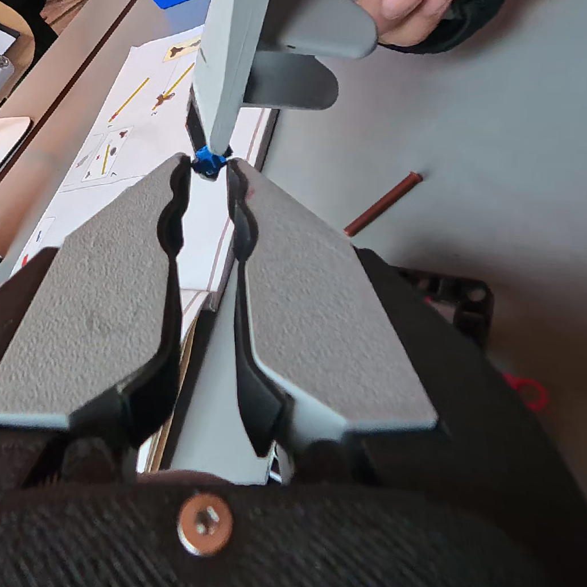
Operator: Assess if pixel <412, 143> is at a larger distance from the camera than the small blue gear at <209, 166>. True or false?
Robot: true
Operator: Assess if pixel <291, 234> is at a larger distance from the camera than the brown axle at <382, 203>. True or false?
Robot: false
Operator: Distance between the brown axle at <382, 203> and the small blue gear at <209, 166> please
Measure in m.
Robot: about 0.094 metres
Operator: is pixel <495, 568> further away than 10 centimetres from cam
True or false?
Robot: false
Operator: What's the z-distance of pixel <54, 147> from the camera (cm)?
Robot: about 39.4 centimetres
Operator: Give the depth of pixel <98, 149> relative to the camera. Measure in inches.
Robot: about 13.4 inches
